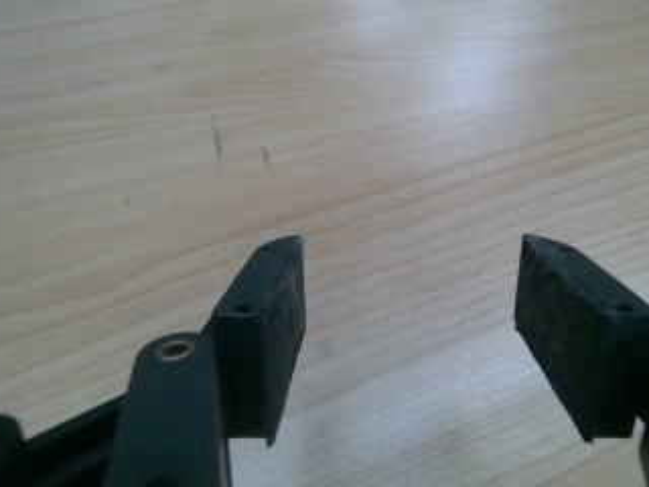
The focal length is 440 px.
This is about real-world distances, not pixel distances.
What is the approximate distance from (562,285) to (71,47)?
302mm

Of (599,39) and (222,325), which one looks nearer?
(222,325)

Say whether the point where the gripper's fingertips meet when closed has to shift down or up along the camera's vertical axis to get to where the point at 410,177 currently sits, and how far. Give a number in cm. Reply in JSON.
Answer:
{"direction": "up", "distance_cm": 3.7}

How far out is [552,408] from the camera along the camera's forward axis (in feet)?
0.45

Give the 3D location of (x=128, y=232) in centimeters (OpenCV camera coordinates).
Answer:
(-8.1, -0.5, 19.1)

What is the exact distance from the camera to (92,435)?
0.213ft

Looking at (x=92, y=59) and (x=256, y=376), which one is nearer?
(x=256, y=376)

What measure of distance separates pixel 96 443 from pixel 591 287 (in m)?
0.08

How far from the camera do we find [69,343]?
163 mm

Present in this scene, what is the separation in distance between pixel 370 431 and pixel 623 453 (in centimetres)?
7.8

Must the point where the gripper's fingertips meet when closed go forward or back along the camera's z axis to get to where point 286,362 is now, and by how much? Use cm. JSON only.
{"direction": "back", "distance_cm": 2.3}

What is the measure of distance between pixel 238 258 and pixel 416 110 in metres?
0.12

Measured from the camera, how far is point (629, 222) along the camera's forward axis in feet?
0.57

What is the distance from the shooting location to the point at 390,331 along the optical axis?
15.6 centimetres

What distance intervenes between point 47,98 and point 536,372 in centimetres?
27.1

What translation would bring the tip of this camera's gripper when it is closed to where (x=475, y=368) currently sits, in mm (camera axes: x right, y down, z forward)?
(31, 35, 34)

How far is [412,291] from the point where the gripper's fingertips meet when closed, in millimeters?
55

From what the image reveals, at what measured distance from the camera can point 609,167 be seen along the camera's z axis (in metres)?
0.19

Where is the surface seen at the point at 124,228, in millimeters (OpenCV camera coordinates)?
(-83, -6, 192)

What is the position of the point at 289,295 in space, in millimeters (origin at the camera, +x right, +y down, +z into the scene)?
(-7, 11, 91)

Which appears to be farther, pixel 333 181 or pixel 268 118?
pixel 268 118

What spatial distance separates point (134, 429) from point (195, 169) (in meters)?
0.17

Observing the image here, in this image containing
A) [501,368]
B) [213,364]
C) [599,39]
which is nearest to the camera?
[213,364]

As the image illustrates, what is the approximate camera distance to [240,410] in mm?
75

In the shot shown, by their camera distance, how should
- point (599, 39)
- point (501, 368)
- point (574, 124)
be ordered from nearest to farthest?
point (501, 368), point (574, 124), point (599, 39)

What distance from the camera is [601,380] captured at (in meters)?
0.07

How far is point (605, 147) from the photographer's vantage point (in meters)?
0.20
